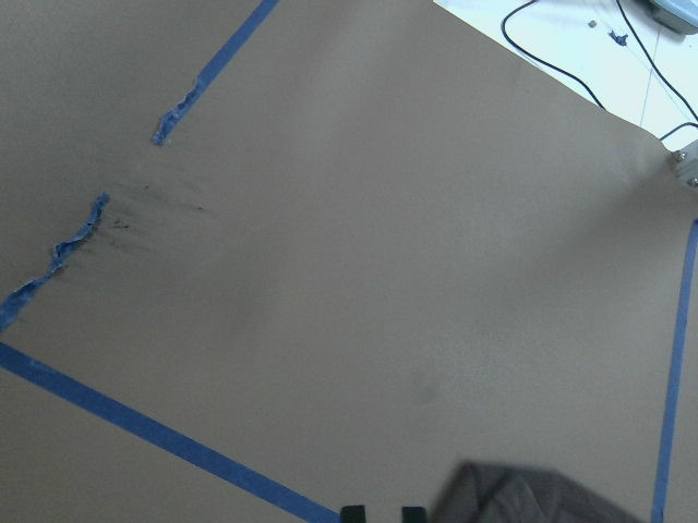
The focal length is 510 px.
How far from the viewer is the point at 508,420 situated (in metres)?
0.318

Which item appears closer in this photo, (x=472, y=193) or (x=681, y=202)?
(x=472, y=193)

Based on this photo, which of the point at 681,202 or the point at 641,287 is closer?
the point at 641,287

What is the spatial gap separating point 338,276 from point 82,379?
151 mm

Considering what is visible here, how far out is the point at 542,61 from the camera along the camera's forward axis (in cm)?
62.6

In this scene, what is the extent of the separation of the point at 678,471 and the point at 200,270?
343 mm

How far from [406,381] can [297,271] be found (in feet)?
0.308

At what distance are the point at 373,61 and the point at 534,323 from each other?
230mm

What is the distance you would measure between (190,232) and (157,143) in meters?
0.063

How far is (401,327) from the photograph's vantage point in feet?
1.044

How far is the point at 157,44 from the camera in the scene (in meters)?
0.339

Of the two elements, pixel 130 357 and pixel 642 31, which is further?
pixel 642 31

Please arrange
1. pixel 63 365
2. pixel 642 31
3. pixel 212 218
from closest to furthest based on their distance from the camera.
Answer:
pixel 63 365 → pixel 212 218 → pixel 642 31

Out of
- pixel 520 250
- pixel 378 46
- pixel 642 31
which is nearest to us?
pixel 520 250

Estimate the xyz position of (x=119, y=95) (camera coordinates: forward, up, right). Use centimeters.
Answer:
(31.7, 10.6, -14.4)

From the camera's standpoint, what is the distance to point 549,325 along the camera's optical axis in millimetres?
353

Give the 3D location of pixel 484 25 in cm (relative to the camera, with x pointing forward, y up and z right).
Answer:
(61.6, 29.1, 16.4)

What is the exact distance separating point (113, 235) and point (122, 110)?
0.085 meters

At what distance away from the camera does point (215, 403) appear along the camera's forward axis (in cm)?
26.9

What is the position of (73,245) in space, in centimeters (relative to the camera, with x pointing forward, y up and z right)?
(27.7, 1.0, -15.1)

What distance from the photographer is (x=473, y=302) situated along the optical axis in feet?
1.120

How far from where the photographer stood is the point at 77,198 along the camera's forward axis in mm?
286

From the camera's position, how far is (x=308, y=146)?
0.346 m
